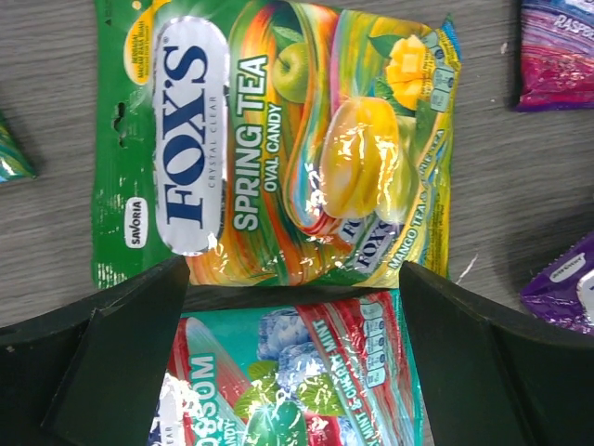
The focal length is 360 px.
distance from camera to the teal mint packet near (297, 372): 16.7 centimeters
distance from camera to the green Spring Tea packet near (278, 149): 15.2 centimeters
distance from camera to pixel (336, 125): 15.1 centimeters
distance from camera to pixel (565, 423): 6.2 centimeters
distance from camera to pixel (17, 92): 16.3 centimeters
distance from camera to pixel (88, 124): 16.8 centimeters
